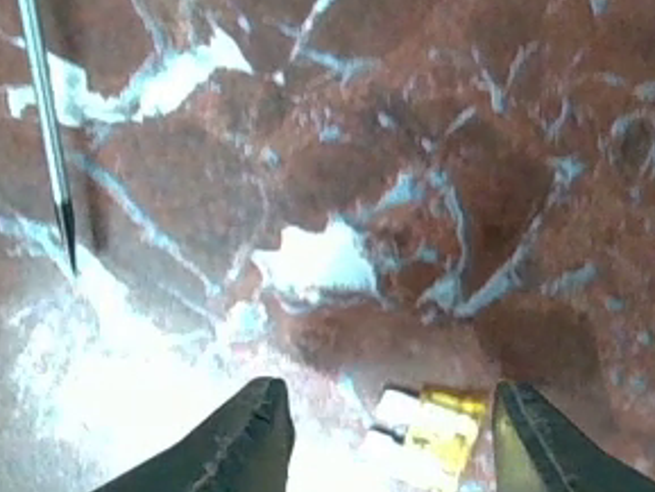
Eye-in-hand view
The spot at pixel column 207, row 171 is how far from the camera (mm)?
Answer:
Roughly 155 millimetres.
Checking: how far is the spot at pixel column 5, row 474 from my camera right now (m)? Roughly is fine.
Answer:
Looks like 0.18 metres.
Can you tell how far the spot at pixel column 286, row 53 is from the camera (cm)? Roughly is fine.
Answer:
It's about 15 centimetres away.
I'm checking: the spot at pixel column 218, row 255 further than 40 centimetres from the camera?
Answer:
no
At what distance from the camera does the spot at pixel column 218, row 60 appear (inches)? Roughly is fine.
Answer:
6 inches or so.
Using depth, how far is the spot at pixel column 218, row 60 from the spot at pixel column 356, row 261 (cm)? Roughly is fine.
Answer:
4 centimetres
